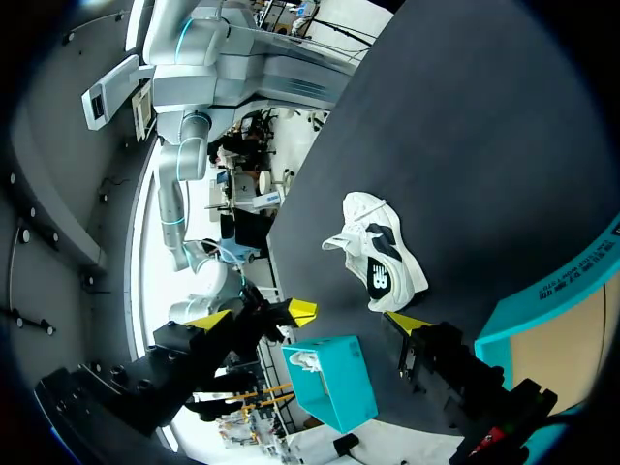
> Guess how far pixel <239, 246> is from the lens. Answer in centimeters. Return JSON.
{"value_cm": 230.9}
> Distance, pixel <436, 277> to pixel <239, 246>? Answer in centimeters. Return JSON.
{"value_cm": 224.1}
> Find the depth of pixel <378, 296>. Answer in centimeters. Return JSON.
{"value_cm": 35.3}
> Where along the depth axis is pixel <244, 223>, counting from the camera? Answer in centimeters. Return JSON.
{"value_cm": 223.2}
> How far is it from pixel <330, 325> over to pixel <244, 223>? Answer in centimeters. Return JSON.
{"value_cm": 181.0}
> Please report the distance between the lens and pixel <330, 325>. Answer in centimeters. Return JSON.
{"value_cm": 67.7}
> Where along the depth axis is pixel <436, 277>, counting from the camera? Answer in centimeters. Return JSON.
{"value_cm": 32.7}
> How far is pixel <378, 296> located from pixel <241, 229>? Answer in centimeters. Return JSON.
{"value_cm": 202.2}
